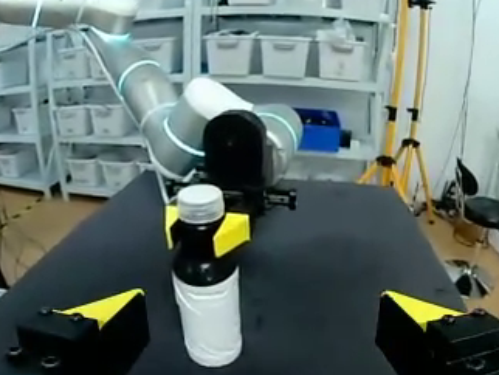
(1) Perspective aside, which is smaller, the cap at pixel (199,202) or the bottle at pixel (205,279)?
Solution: The cap
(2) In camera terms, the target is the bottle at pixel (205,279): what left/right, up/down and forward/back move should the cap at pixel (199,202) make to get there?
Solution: 0.2 cm to the right, 6.9 cm down, 1.0 cm forward
